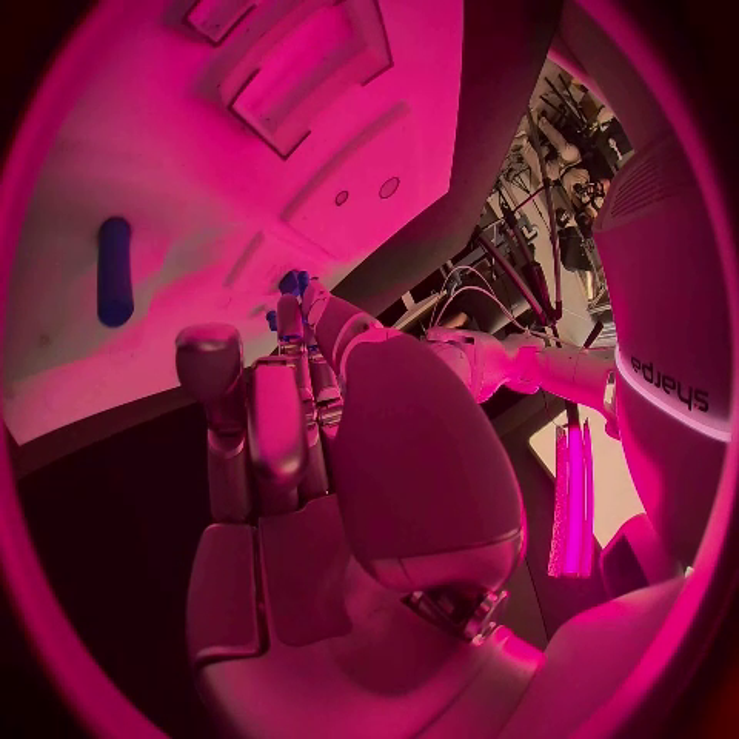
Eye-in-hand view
(1) How far into the scene is the point at (x=264, y=297), counting from the camera? Answer in a sentence.
Solution: Its depth is about 20.2cm.
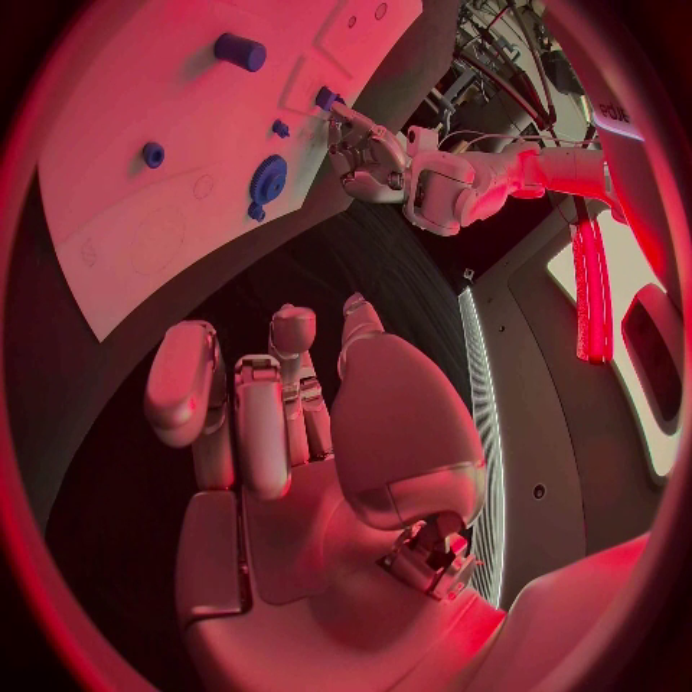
(2) How far into the scene is the point at (x=247, y=162), counting from the camera? Answer in a sentence.
Solution: Its depth is about 16.9cm.
